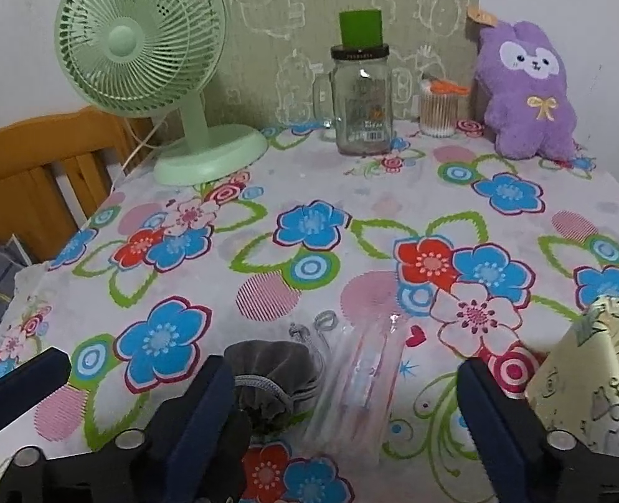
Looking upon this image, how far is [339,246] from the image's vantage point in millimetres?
341

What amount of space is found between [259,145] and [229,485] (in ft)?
1.604

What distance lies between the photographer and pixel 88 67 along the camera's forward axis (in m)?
0.350

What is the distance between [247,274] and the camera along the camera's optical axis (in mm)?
328

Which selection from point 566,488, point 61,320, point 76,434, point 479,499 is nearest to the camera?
point 566,488

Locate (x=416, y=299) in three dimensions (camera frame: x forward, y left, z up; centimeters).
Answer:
(28.0, -8.0, -3.6)

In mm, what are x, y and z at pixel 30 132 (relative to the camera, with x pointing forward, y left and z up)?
(615, 586, 248)

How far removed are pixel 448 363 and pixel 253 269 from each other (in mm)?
181

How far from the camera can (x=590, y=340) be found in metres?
0.122

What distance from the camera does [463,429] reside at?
0.634 feet

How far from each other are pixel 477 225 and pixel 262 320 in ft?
0.713

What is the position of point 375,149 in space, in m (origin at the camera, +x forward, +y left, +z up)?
(0.467, -0.081, 0.129)

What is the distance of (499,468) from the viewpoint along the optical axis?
0.073m

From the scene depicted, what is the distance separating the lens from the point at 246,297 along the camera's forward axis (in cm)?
30.6

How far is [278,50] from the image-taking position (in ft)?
1.759

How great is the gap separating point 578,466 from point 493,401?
0.102 feet

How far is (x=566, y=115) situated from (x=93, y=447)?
2.006 feet

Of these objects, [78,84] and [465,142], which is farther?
[465,142]

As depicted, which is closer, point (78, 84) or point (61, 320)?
point (61, 320)

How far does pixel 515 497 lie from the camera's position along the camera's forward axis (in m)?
0.061

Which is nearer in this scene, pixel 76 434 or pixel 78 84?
pixel 76 434

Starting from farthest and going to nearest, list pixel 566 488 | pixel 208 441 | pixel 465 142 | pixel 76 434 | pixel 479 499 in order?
1. pixel 465 142
2. pixel 76 434
3. pixel 479 499
4. pixel 208 441
5. pixel 566 488

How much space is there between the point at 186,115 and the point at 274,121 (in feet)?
0.552
